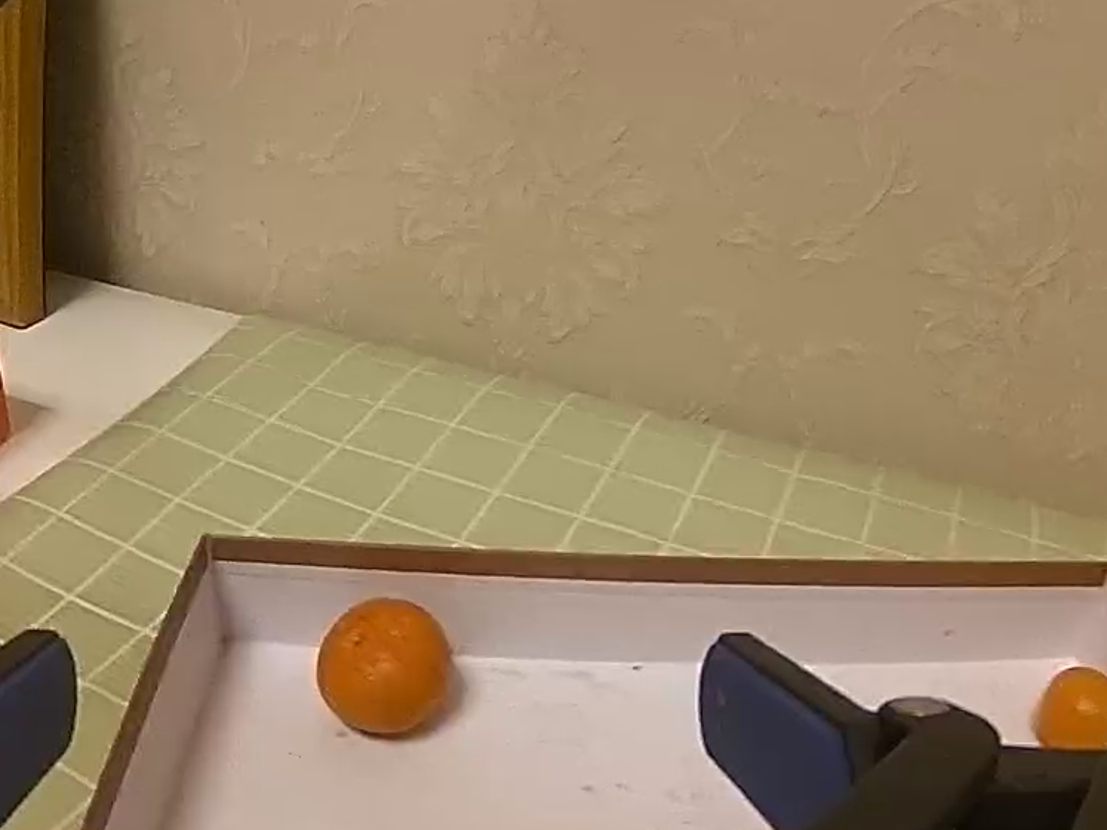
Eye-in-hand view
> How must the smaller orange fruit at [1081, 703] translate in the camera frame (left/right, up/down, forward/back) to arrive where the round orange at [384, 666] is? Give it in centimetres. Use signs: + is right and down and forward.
-22.8, -1.9, +2.6
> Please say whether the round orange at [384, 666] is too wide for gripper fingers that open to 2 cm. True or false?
true
